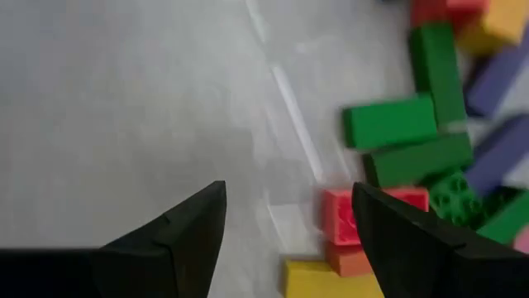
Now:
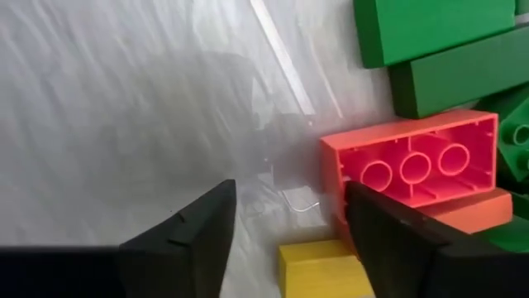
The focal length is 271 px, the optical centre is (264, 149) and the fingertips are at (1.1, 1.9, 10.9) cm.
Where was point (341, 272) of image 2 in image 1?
[328, 283]
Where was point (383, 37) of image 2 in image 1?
[356, 132]
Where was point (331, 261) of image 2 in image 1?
[321, 273]
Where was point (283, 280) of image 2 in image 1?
[286, 284]
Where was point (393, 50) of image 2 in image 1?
[365, 139]
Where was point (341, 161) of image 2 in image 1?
[339, 204]
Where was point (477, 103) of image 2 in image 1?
[415, 181]
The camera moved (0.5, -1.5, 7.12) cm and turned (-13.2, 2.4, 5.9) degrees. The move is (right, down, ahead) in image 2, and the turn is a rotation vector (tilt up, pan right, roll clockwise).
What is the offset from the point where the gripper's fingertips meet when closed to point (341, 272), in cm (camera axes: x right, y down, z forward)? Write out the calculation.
Match in image 1: (328, 283)
Lens distortion: small
Corrected for the turn = (328, 283) rotated by (13.2, -2.4, -5.9) degrees = (321, 205)
Disparity in y = 205 - 272 = -67 px
Pixels from centre = 205 - 149 = 56 px
Depth = (focal length * move down - pixels from centre * move ahead) / disparity = (271 * (-1.5) - 56 * 7.12) / (-67) = (-406.5 - 398.72) / (-67) = -805.22 / (-67) = 12.0 cm
Right of the camera = (x - centre x) * depth / focal length = (341 - 264) * 12.0 / 271 = 3.4 cm
Down from the camera = (y - centre y) * depth / focal length = (272 - 149) * 12.0 / 271 = 5.4 cm
Offset = (right, down, depth) - fingertips = (3.4, 5.4, 12.0) - (1.1, 1.9, 10.9) = (2.3, 3.5, 1.1) cm
Is that point where the fingertips would close? no
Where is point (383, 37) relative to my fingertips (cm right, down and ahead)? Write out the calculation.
Match in image 1: (356, 132)
Lens distortion: small
Corrected for the turn = (356, 132) rotated by (13.2, -2.4, -5.9) degrees = (342, 59)
Disparity in x = 342 - 383 = -41 px
Pixels from centre = 342 - 264 = 78 px
Depth = (focal length * move right - pixels from centre * move ahead) / disparity = (271 * 0.5 - 78 * 7.12) / (-41) = (135.5 - 555.36) / (-41) = -419.86 / (-41) = 10.2 cm
Right of the camera = (x - centre x) * depth / focal length = (383 - 264) * 10.2 / 271 = 4.5 cm
Down from the camera = (y - centre y) * depth / focal length = (37 - 149) * 10.2 / 271 = -4.2 cm
Offset = (right, down, depth) - fingertips = (4.5, -4.2, 10.2) - (1.1, 1.9, 10.9) = (3.4, -6.1, -0.7) cm
Is that point where the fingertips would close? no
